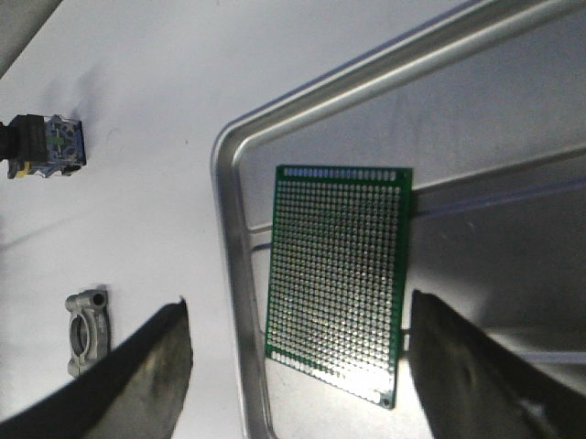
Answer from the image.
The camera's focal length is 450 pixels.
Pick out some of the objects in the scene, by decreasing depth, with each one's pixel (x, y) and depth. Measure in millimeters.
- gray metal bracket: [89, 323], 279 mm
- green perforated circuit board: [339, 248], 162 mm
- gray metal tray: [485, 102], 130 mm

